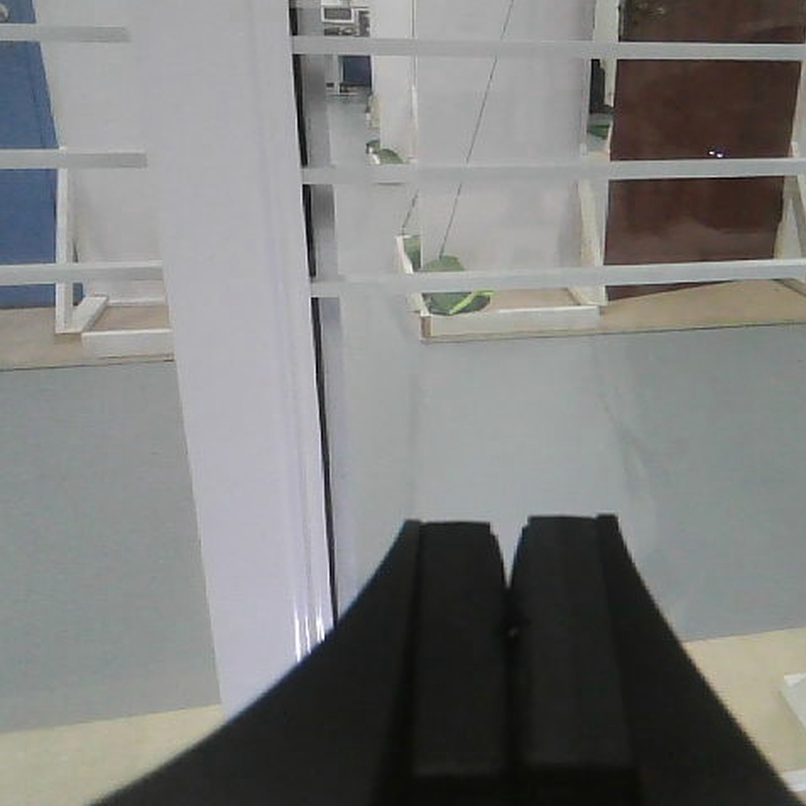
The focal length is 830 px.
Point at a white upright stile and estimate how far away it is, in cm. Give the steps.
Location: (242, 333)
Edge pixels: (174, 356), (313, 345)
Apparent size = √((313 - 174)² + (356 - 345)²) = 139 px
Actual size ≈ 8.1 cm
Distance = focal length · actual size / apparent size = 830 · 8.1 / 139 = 48.4 cm
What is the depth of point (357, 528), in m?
0.558
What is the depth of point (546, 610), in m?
0.092
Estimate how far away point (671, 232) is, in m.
0.519
